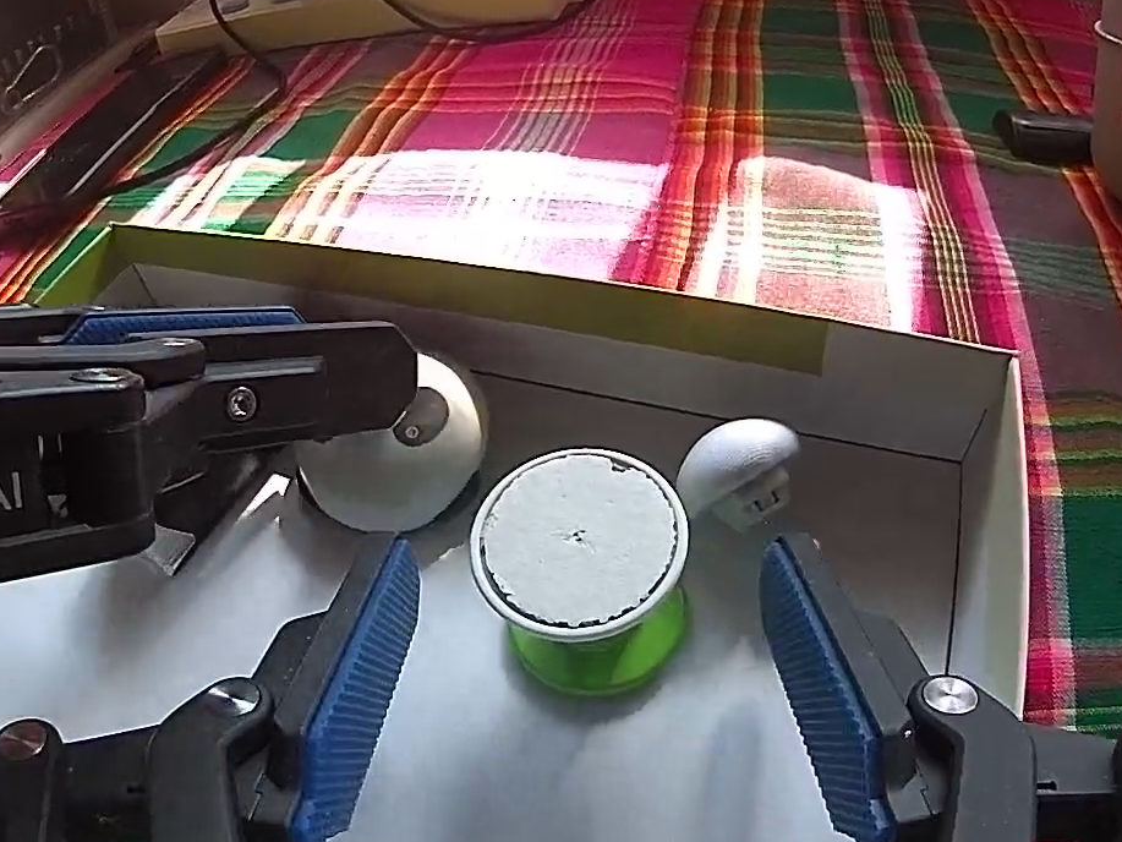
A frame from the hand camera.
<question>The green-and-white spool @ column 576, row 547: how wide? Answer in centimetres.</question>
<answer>I'd say 3.2 cm.</answer>
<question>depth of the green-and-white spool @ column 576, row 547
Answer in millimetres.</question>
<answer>About 113 mm from the camera.</answer>
